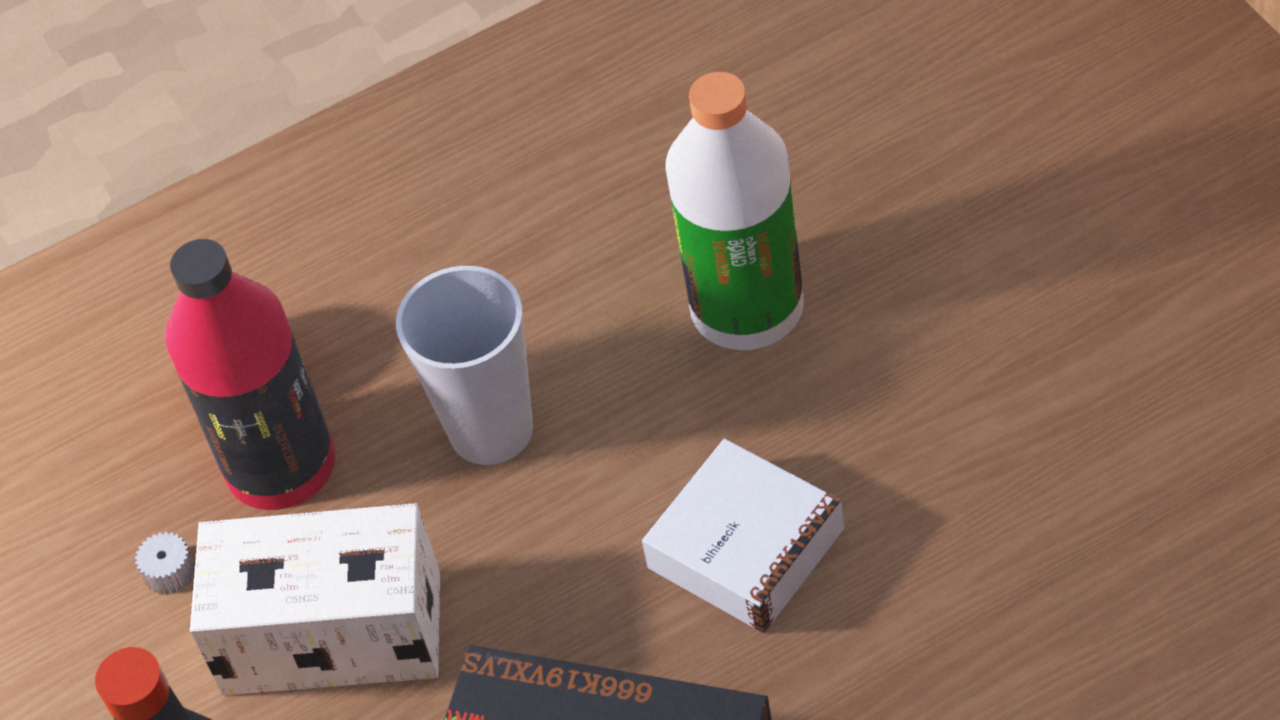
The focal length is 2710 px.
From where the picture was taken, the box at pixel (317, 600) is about 143 centimetres away.
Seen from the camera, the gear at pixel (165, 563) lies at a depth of 152 centimetres.
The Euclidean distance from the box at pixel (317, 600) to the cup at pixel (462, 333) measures 19 centimetres.
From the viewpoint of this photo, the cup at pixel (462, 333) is 154 centimetres away.
